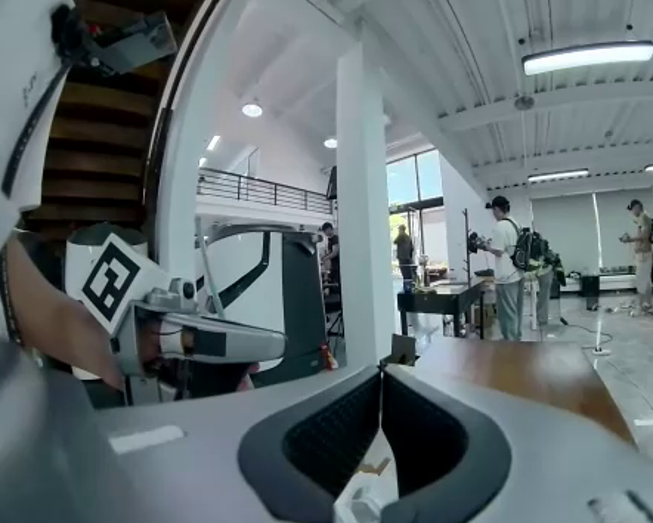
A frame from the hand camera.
<question>What depth would a depth sensor at the camera report for the spot at (253, 207)?</question>
<answer>about 21.2 ft</answer>
<question>Taking 3.4 ft as the threshold, is the spot at (497, 132) beyond it from the camera?</question>
<answer>yes</answer>
<question>Estimate how far from the lens the spot at (501, 152) is.</question>
<answer>about 8.9 ft</answer>
<question>Compute the depth of the spot at (532, 330) in camera coordinates.</question>
<answer>about 7.0 ft</answer>
<question>Would you say the spot at (300, 275) or the spot at (550, 201) is farther from the camera?</question>
<answer>the spot at (550, 201)</answer>
<question>How far do you reckon the spot at (550, 201) is from the spot at (300, 275)?</question>
<answer>about 16.4 ft</answer>
